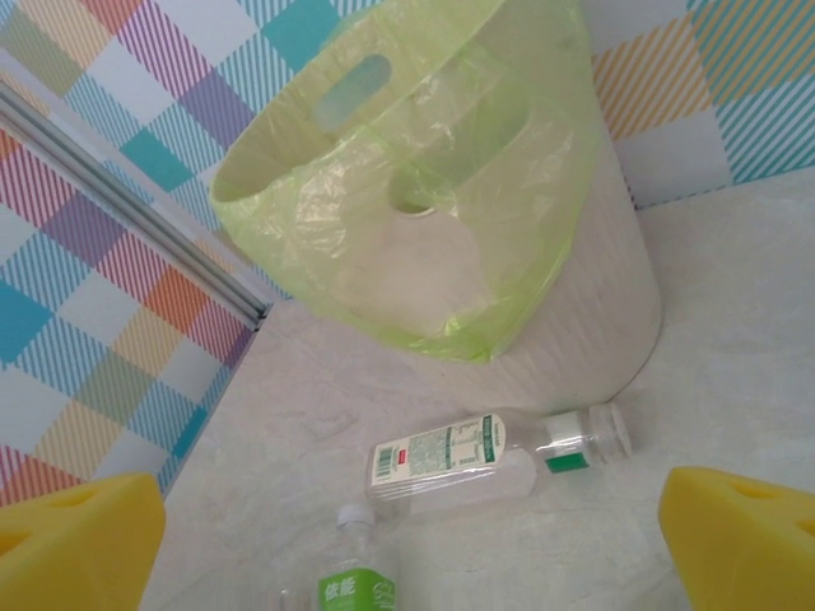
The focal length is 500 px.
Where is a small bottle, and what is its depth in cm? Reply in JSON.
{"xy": [490, 457], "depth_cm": 36.3}
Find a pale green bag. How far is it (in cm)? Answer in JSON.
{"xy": [405, 190], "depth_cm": 24.3}
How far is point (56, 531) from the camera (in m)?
0.07
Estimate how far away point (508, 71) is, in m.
0.23
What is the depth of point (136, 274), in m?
0.81
